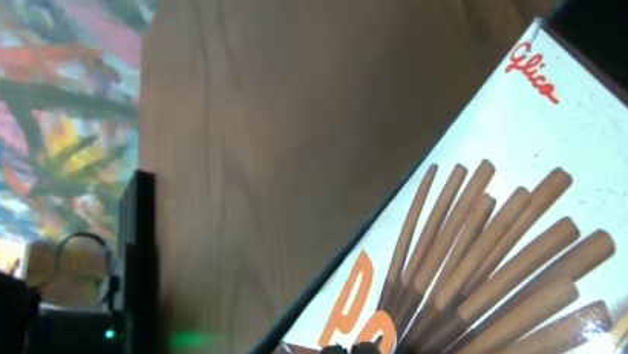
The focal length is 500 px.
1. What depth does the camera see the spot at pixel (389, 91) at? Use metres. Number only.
0.25
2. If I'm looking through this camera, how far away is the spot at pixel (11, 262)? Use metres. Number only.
1.77
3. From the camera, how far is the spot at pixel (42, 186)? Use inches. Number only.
60
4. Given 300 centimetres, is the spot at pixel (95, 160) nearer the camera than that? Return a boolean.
true
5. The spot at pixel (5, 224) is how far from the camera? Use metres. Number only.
1.61
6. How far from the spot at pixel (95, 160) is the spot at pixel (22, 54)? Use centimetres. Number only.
38
